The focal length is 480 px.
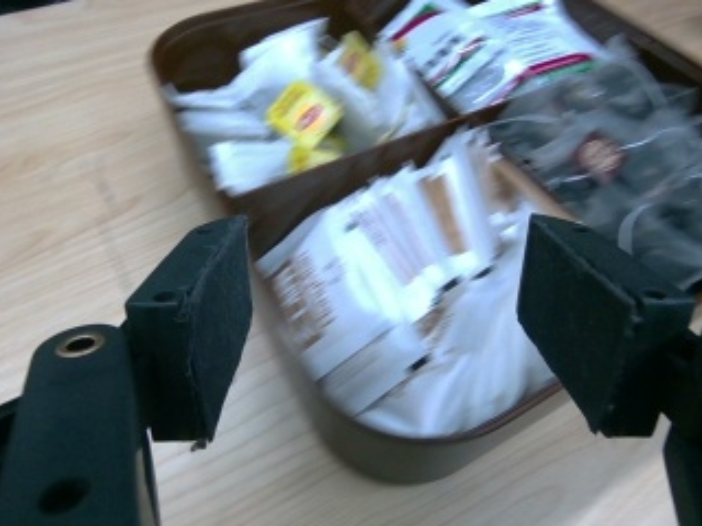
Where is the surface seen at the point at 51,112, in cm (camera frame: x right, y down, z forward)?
(-19.3, -9.7, 30.7)

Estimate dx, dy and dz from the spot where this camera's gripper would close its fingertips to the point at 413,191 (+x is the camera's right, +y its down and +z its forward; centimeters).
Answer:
(2.2, -2.7, 10.4)

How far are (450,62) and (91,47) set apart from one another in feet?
0.870

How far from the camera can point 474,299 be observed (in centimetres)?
17.7

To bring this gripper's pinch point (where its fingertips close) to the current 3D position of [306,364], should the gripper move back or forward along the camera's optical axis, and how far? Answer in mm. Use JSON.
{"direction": "forward", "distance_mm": 35}

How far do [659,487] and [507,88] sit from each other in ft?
0.657

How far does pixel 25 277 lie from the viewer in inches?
9.18

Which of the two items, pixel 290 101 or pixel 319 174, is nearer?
pixel 319 174

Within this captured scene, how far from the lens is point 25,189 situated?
0.876 feet

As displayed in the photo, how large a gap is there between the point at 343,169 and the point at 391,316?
0.075 meters

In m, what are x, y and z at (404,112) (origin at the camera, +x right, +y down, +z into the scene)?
(0.028, -0.077, 0.242)

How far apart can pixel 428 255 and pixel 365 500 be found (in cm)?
9.8

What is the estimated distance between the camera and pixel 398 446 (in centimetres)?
13.3

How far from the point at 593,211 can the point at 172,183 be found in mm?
218

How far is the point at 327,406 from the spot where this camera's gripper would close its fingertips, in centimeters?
5.8

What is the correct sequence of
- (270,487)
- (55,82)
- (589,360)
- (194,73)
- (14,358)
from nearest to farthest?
(589,360), (270,487), (14,358), (194,73), (55,82)

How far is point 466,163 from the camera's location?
0.213 metres

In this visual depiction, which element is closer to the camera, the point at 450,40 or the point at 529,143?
the point at 529,143

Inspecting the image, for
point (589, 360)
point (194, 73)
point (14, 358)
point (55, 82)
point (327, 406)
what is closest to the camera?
point (589, 360)

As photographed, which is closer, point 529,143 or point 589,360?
point 589,360

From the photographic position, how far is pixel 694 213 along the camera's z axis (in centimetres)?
19.6

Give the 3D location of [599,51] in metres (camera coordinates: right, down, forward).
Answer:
(0.149, -0.126, 0.281)

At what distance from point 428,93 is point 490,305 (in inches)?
5.11

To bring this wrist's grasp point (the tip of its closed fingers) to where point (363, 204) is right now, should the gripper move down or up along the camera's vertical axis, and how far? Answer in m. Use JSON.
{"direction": "up", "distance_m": 0.021}

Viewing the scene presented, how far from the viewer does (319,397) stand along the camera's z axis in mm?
143

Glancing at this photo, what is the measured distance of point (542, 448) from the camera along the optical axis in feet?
0.626

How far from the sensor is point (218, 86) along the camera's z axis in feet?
0.908
